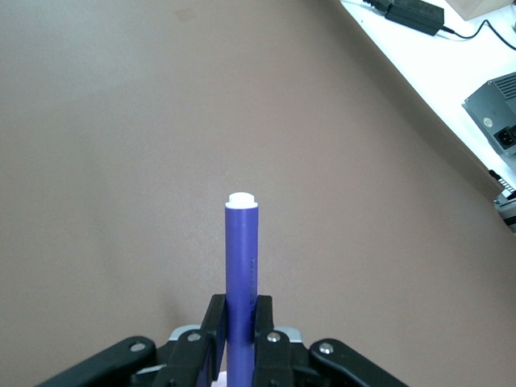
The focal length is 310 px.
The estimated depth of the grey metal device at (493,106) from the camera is four hundred ninety-four millimetres.
